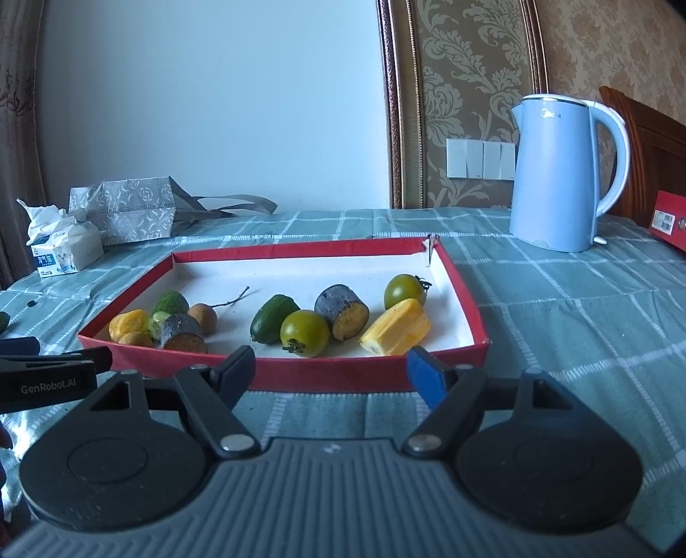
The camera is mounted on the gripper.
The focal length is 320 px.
How far does the camera sit from the fruit-filled tray @ <309, 374>?
Answer: About 183 mm
What's the extra depth of the spot at <272, 163> beyond the spot at <540, 115>?
Answer: About 407 mm
Camera-to-spot at <593, 344> range?
Answer: About 195 mm
What depth does the camera see the spot at <150, 167> at?
Answer: About 795 mm
Is the separation between the spot at <451, 179> and the camera under 2000 mm? Reply YES or NO.
Answer: YES
Looking at this photo, is the spot at <299, 288> or the spot at <301, 489> farther from where the picture was taken?
Answer: The spot at <299, 288>
